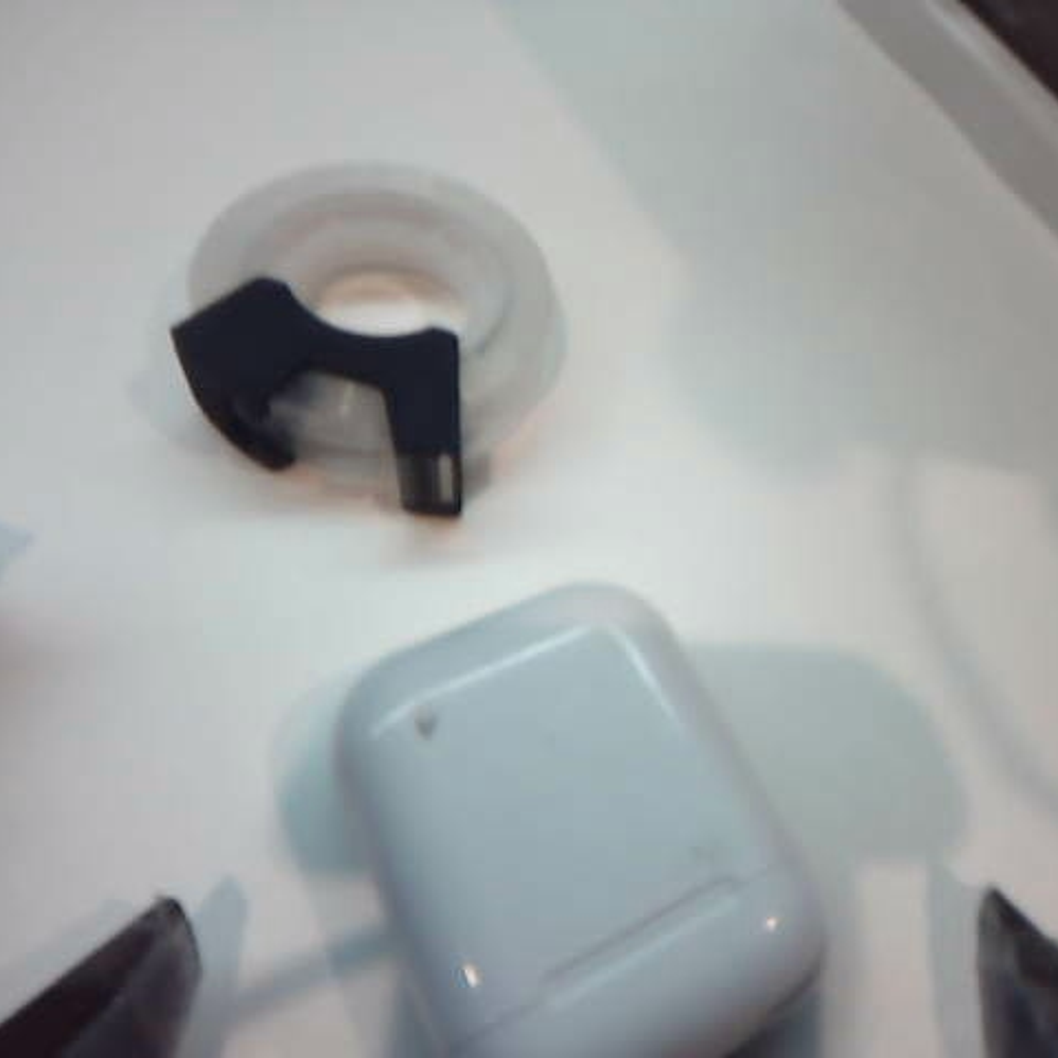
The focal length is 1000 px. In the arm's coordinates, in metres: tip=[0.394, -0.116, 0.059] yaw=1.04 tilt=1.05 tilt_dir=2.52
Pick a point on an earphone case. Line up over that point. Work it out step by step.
Earphone case: pixel (574, 838)
Where the gripper would land: (577, 942)
Gap right in the image ≈ -0.001 m
Gap up in the image ≈ 0.010 m
Image right, in the arm's axes = (cos(yaw), sin(yaw)) = (cos(1.04), sin(1.04)) = (0.506, 0.862)
Image up, in the arm's axes = (-sin(yaw), cos(yaw)) = (-0.862, 0.506)
Move = gap right × image right + gap up × image up = -0.001 × (0.506, 0.862) + 0.010 × (-0.862, 0.506) = (-0.009, 0.004) m
Goal = tip + move = (0.394, -0.116) + (-0.009, 0.004) = (0.385, -0.112) m
Length of the move = √((-0.009)² + 0.004²) = 0.010 m
Lined up before moving (within 0.02 m)? 0.010 < 0.02, so yes
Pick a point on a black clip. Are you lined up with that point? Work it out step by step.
Black clip: pixel (371, 362)
Where the gripper would land: (577, 942)
Gap right in the image ≈ -0.031 m
Gap up in the image ≈ 0.069 m
Image right, in the arm's axes = (cos(yaw), sin(yaw)) = (cos(1.04), sin(1.04)) = (0.506, 0.862)
Image up, in the arm's axes = (-sin(yaw), cos(yaw)) = (-0.862, 0.506)
Move = gap right × image right + gap up × image up = -0.031 × (0.506, 0.862) + 0.069 × (-0.862, 0.506) = (-0.075, 0.008) m
Goal = tip + move = (0.394, -0.116) + (-0.075, 0.008) = (0.319, -0.108) m
Length of the move = √((-0.075)² + 0.008²) = 0.075 m
Lined up (within 0.02 m)? 0.075 ≥ 0.02, so no
